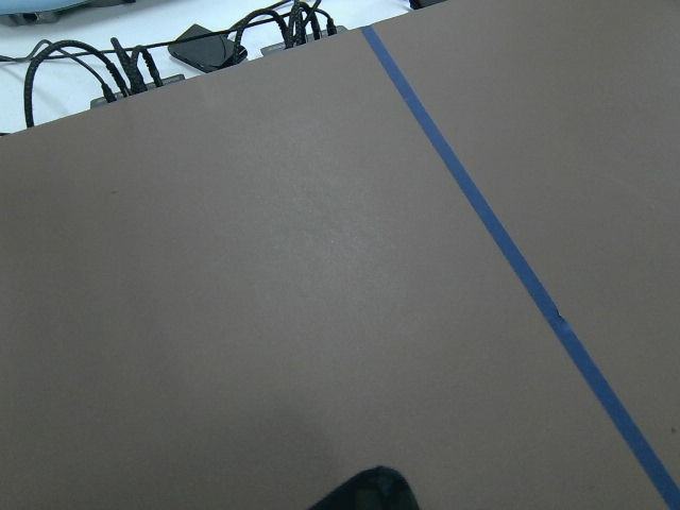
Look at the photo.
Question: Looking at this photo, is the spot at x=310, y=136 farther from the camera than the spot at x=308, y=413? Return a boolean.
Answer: True

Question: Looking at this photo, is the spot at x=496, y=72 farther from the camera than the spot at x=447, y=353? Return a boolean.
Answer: True

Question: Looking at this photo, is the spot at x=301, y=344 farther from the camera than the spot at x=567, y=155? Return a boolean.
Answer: False

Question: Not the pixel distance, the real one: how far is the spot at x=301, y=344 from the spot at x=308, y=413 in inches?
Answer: 1.5

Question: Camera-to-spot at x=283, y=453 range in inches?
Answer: 9.8

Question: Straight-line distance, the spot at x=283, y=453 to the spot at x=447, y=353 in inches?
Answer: 4.0

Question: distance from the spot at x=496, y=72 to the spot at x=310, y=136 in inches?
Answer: 6.0

